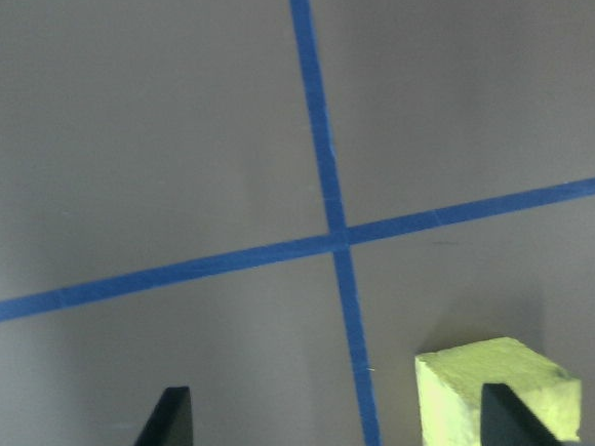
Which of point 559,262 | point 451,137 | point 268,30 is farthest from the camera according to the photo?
point 559,262

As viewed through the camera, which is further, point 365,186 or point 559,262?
point 559,262

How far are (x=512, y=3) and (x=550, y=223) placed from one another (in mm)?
122

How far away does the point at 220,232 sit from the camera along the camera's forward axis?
0.243m

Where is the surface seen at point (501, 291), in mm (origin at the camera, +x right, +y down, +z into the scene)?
(117, 39, 272)

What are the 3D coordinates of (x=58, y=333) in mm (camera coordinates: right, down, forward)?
(-119, 56, 237)

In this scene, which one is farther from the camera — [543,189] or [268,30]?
[543,189]

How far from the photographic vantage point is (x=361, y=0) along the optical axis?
0.237 metres

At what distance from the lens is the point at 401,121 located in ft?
0.817

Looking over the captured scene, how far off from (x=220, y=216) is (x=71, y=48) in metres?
0.104

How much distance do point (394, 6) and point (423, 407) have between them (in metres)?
0.218

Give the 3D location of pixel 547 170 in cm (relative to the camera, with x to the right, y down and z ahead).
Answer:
(14.0, -2.9, 26.6)

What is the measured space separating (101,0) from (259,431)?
233mm

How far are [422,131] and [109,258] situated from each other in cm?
17.4

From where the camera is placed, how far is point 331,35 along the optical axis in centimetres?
23.7

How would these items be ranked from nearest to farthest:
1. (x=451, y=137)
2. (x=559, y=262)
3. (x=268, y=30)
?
(x=268, y=30) < (x=451, y=137) < (x=559, y=262)

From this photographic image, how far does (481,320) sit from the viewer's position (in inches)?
10.74

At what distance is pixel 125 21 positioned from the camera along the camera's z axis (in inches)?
8.74

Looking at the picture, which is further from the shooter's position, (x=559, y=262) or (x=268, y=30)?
(x=559, y=262)

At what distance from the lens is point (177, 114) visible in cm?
23.2

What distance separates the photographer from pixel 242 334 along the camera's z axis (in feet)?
0.827

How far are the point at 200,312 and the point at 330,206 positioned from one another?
8.8 cm

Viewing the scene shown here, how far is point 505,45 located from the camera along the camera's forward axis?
0.252 meters
